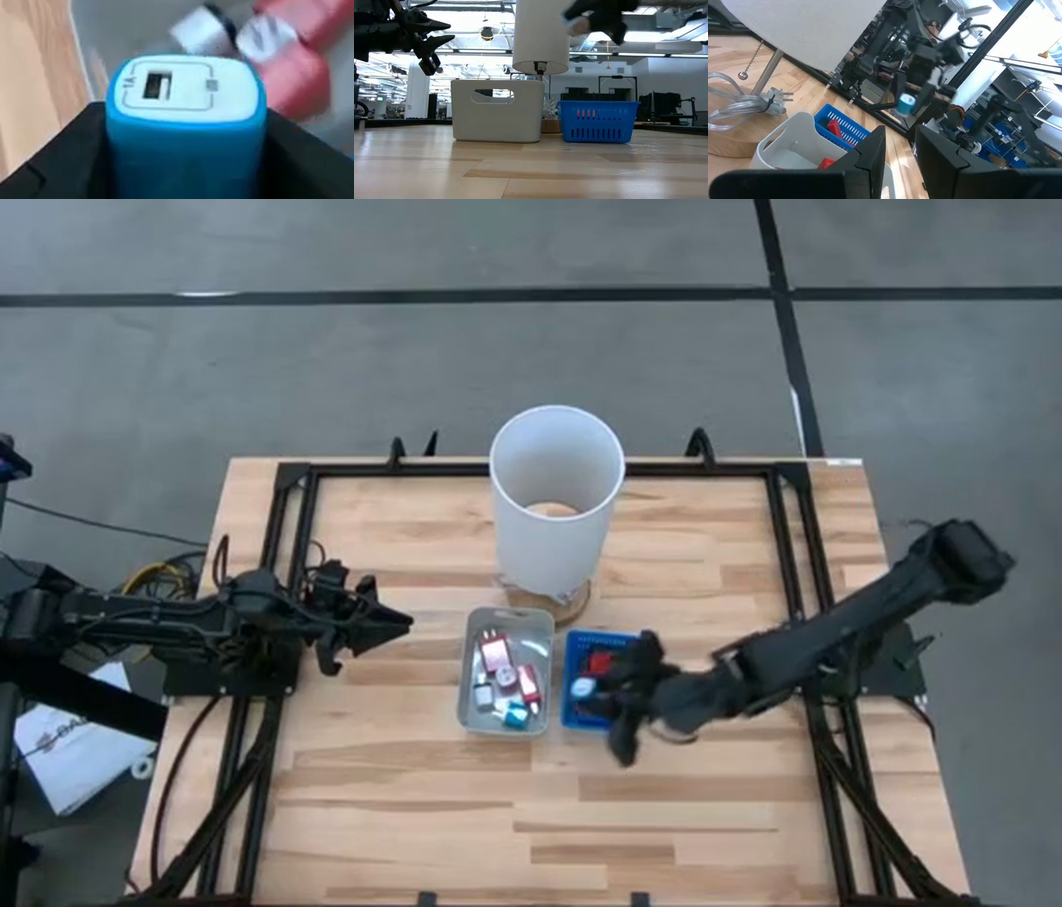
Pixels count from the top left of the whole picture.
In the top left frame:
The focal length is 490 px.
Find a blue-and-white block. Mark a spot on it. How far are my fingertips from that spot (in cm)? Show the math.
Where the fingertips would meet: pixel (181, 125), depth ≈ 10.9 cm
Blue-and-white block: pixel (187, 159), depth ≈ 8.4 cm
Ahead = object depth − fingertip depth = 8.4 − 10.9 = -2.5 cm
Right of the fingertips ≈ -0.1 cm
Down from the fingertips ≈ 0.1 cm
Total distance = √(ahead² + right² + down²) = √((-2.5)² + (-0.1)² + 0.1²) = 2.5 cm
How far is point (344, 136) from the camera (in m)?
0.222
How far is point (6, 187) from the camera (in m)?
0.068
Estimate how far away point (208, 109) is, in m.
0.084
